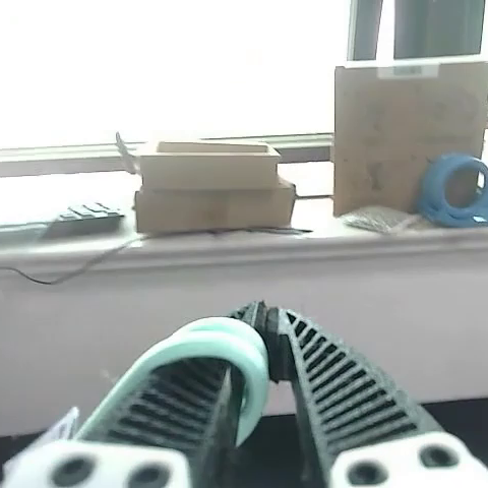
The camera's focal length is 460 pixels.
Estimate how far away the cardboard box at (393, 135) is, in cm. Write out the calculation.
Real span ~ 18.3 cm
Edge pixels: (334, 136), (482, 134)
Apparent span = sqrt((482 - 334)**2 + (136 - 134)**2) = 148 px
Distance = focal length * real span / apparent span = 460 * 18.3 / 148 = 56.9 cm
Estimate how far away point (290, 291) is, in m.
0.549
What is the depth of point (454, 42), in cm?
64.2
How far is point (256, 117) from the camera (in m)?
1.006
